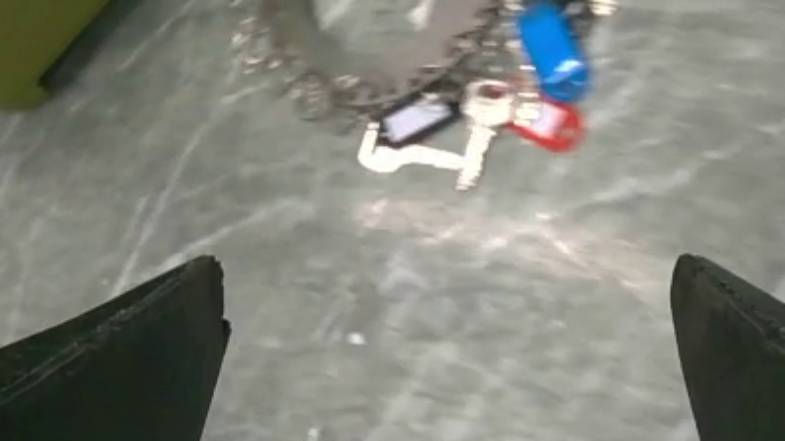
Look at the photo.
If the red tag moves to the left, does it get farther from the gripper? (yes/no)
No.

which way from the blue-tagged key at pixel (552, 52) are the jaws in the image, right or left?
Left.

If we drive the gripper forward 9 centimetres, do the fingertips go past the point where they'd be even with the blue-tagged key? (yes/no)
No.

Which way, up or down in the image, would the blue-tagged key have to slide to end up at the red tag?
Down.

